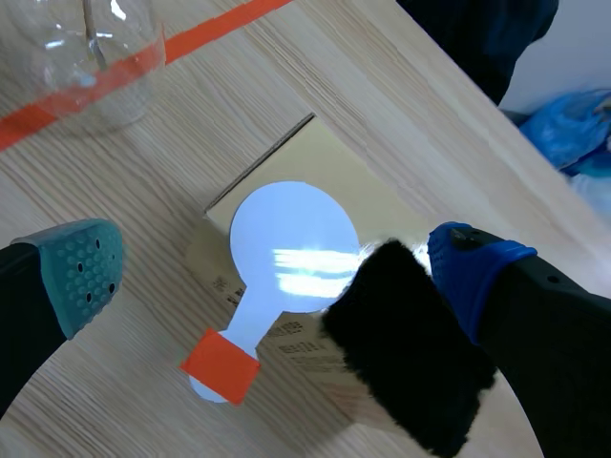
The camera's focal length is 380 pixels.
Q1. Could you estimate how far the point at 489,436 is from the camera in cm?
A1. Approx. 31.3 cm

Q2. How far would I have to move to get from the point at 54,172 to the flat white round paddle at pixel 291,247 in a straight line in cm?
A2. Approx. 19.3 cm

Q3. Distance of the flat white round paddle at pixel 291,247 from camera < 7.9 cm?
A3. No

